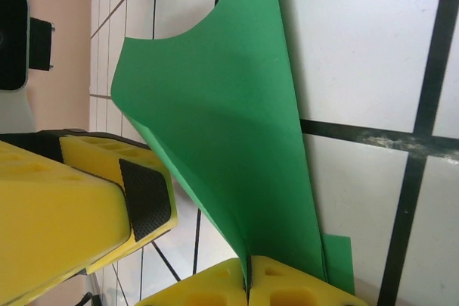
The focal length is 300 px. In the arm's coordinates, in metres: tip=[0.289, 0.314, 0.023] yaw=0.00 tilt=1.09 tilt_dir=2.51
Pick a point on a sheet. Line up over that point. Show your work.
Sheet: pixel (227, 130)
Spot straight below the gripper: (279, 267)
Gap right in the image ~ -0.013 m
Gap up in the image ~ 0.048 m
Image right, in the arm's axes = (cos(yaw), sin(yaw)) = (cos(0.00), sin(0.00)) = (1.000, 0.000)
Image up, in the arm's axes = (-sin(yaw), cos(yaw)) = (0.000, 1.000)
Move = gap right * image right + gap up * image up = -0.013 * (1.000, 0.000) + 0.048 * (0.000, 1.000) = (-0.013, 0.048) m
Goal = tip + move = (0.289, 0.314) + (-0.013, 0.048) = (0.276, 0.362) m
Length of the move = sqrt((-0.013)**2 + 0.048**2) = 0.050 m
Lined up already (within 0.02 m)? 0.050 >= 0.02, so no
